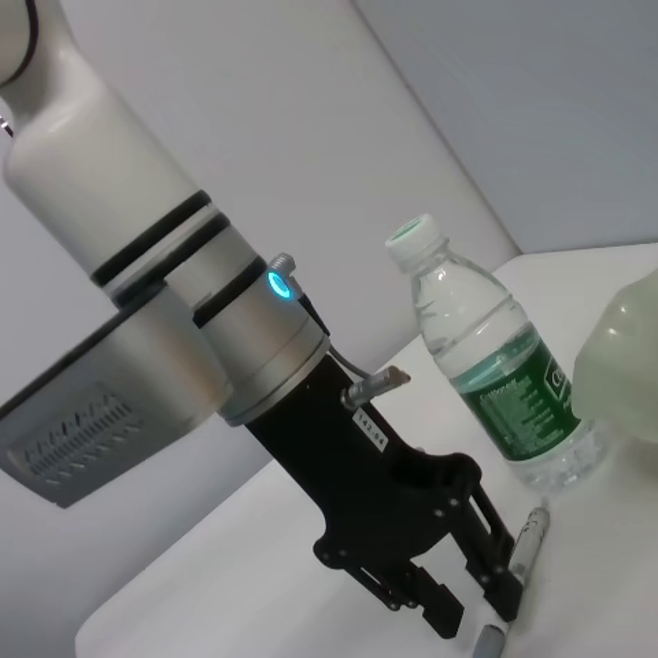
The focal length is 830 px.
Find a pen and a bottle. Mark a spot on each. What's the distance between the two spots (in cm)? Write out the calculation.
Pen: at (524, 542), depth: about 45.5 cm
Bottle: at (498, 363), depth: about 46.6 cm
Offset across the image: about 9.8 cm
Depth offset = 46.6 - 45.5 = 1.1 cm
Straight-line distance = sqrt(offset across the image^2 + depth offset^2) = sqrt(9.8^2 + 1.1^2) = 9.9 cm
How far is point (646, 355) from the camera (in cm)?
50.3
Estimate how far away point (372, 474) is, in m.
0.361
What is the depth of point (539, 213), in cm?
85.6
